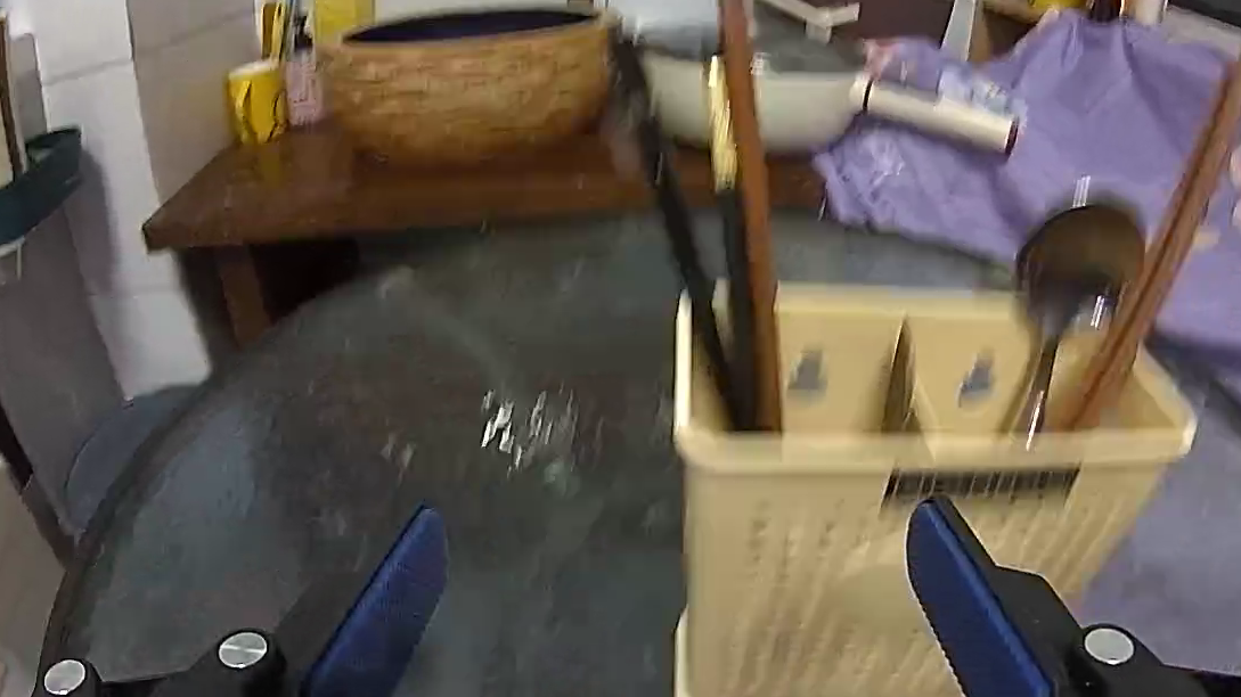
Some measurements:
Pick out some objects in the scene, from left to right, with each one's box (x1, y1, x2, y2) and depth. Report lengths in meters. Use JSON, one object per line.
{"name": "yellow cup", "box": [227, 59, 287, 146], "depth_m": 0.834}
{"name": "woven basket bowl", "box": [319, 8, 615, 165], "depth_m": 0.672}
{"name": "white cooking pot", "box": [642, 42, 1018, 155], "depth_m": 0.745}
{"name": "metal ladle", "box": [1004, 199, 1146, 442], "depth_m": 0.183}

